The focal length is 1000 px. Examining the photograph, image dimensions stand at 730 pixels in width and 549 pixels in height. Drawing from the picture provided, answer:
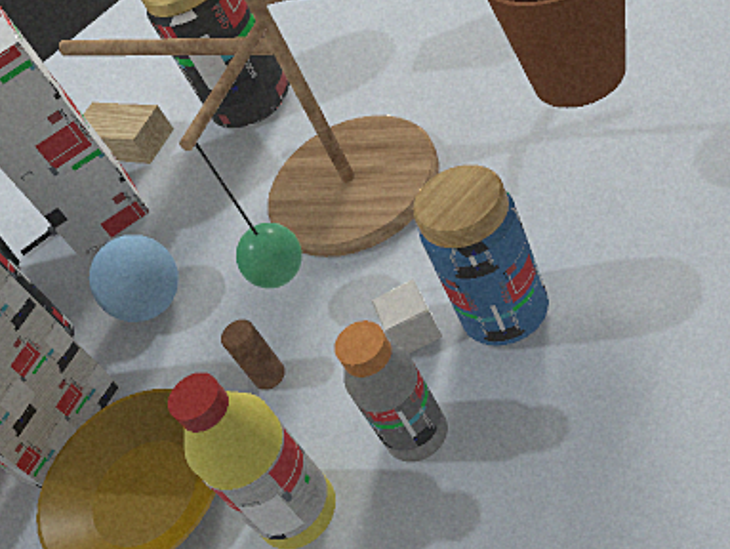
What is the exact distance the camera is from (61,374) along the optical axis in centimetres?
70.3

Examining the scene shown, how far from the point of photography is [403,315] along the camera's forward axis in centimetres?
65.7

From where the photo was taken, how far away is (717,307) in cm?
61.4

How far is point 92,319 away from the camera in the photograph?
816 mm

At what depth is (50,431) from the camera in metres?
0.702

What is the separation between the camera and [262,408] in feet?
1.836

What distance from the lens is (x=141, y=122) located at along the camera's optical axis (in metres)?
0.910

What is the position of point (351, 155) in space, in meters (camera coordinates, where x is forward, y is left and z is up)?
(0.805, 0.011, 0.095)

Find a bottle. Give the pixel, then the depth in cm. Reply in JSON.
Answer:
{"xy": [389, 391], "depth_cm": 56.9}

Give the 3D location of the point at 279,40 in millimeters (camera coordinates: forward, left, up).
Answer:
(687, 59, 159)

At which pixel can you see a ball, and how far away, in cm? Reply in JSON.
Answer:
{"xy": [269, 256], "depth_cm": 66.8}

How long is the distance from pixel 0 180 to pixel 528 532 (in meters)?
0.670

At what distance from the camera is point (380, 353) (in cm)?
55.5
